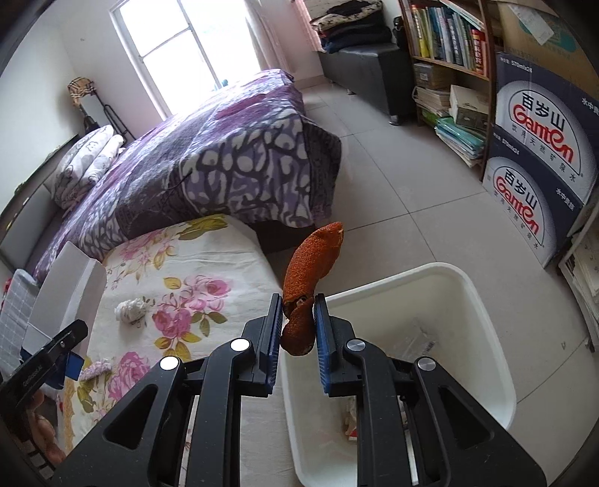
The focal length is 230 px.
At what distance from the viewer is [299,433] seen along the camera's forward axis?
17.0 cm

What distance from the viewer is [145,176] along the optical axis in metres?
0.509

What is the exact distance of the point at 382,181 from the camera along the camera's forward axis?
29.43 inches

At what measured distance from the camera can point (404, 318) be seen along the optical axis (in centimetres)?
29.9

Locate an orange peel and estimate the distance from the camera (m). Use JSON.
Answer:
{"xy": [313, 270], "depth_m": 0.120}

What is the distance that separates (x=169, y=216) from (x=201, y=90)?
7.539 ft

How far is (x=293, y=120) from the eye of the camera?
0.433 metres

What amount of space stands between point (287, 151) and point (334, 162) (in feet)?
0.408

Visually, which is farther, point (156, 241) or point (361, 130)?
point (361, 130)

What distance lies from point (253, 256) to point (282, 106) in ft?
1.215

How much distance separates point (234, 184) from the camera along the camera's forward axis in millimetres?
453

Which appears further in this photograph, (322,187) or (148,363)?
(322,187)

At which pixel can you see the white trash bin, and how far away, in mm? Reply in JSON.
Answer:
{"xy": [452, 331], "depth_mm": 246}

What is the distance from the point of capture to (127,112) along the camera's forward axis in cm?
177.2

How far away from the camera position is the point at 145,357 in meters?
0.271

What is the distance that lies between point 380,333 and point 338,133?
102.7 cm

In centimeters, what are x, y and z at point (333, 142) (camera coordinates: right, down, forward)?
(7.4, -22.2, 46.6)

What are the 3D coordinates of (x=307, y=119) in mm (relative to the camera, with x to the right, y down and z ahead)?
(17, -276, 455)

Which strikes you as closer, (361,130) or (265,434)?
(265,434)
